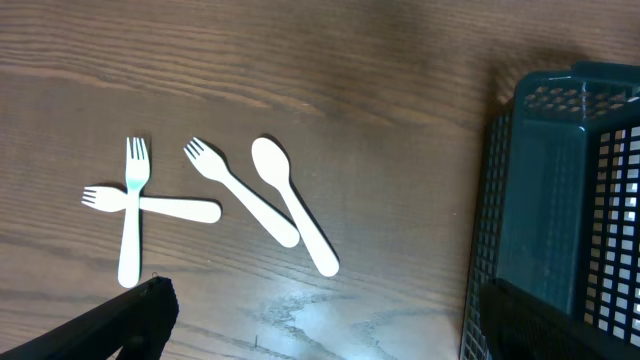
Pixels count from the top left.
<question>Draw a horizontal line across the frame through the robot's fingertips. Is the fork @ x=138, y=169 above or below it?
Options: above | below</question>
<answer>above</answer>
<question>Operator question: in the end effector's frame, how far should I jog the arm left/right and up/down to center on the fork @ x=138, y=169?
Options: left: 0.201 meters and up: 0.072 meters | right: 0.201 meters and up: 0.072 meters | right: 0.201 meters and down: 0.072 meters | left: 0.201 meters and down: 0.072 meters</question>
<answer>left: 0.201 meters and down: 0.072 meters</answer>
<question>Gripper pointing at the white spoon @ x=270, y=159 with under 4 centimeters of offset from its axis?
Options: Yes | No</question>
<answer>No</answer>
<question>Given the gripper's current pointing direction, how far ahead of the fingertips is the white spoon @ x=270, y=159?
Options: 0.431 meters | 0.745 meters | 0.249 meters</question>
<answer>0.249 meters</answer>
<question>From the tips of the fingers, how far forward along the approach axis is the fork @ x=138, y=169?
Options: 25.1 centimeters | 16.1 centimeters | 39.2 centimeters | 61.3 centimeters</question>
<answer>25.1 centimeters</answer>
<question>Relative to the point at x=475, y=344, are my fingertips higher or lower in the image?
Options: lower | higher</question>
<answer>higher</answer>
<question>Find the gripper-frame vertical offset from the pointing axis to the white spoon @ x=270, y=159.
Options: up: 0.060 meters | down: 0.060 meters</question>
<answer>down: 0.060 meters</answer>
